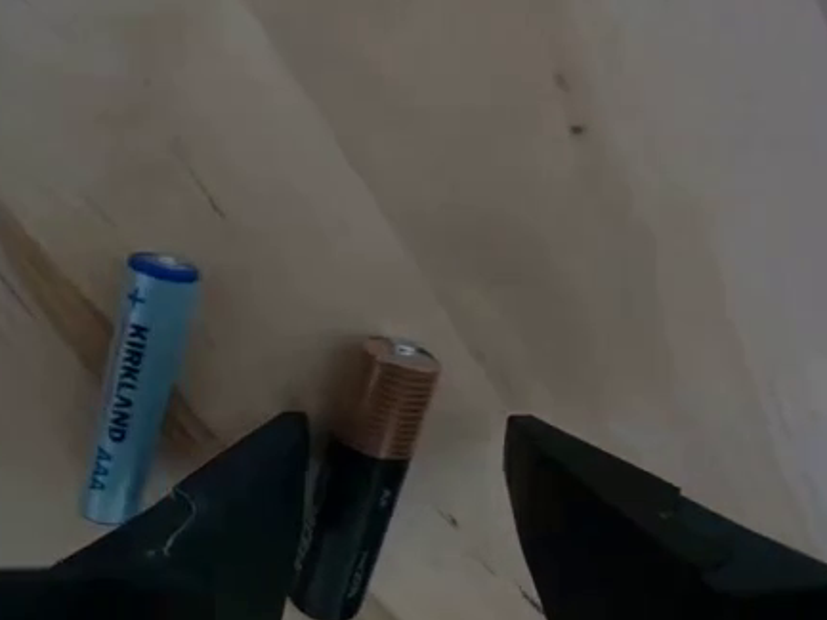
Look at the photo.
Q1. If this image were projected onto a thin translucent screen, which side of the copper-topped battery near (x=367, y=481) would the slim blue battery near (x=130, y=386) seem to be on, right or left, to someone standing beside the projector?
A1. left

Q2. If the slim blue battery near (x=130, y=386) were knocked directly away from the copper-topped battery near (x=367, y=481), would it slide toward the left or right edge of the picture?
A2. left

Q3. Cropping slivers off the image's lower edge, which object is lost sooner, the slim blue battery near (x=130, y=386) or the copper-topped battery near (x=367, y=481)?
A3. the copper-topped battery

